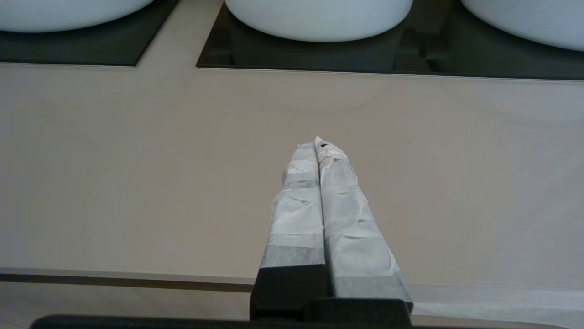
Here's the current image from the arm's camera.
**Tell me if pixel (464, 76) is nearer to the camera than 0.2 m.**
No

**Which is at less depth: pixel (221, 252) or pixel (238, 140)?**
pixel (221, 252)

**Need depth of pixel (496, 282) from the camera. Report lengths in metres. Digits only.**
0.195

